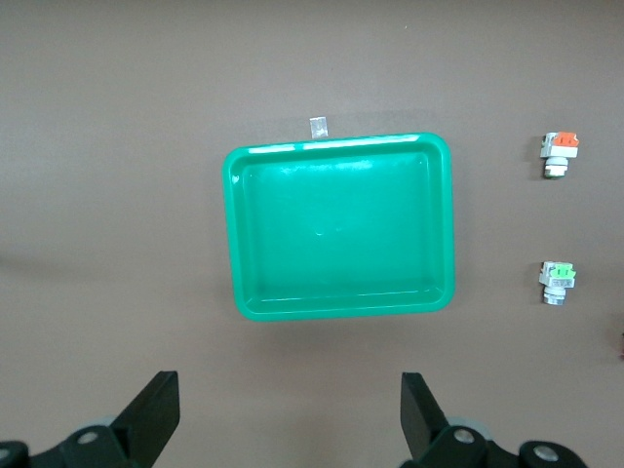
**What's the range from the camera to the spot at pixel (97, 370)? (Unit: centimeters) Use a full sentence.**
The depth of the spot at pixel (97, 370) is 64.2 cm.

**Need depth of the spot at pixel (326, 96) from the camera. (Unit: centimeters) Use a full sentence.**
The depth of the spot at pixel (326, 96) is 55.9 cm.

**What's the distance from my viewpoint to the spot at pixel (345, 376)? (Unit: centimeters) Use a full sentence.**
The camera is separated from the spot at pixel (345, 376) by 62.6 cm.

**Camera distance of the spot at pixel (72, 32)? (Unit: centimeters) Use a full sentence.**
The camera sees the spot at pixel (72, 32) at a depth of 55.9 cm.

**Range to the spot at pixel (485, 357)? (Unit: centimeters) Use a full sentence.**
From where the picture was taken, the spot at pixel (485, 357) is about 61.0 cm away.

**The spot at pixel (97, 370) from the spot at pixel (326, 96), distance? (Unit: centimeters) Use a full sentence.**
The spot at pixel (326, 96) lies at a distance from the spot at pixel (97, 370) of about 59.2 cm.

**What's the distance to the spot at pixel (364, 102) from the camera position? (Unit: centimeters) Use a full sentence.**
By my estimate, the spot at pixel (364, 102) is 55.8 cm from the camera.

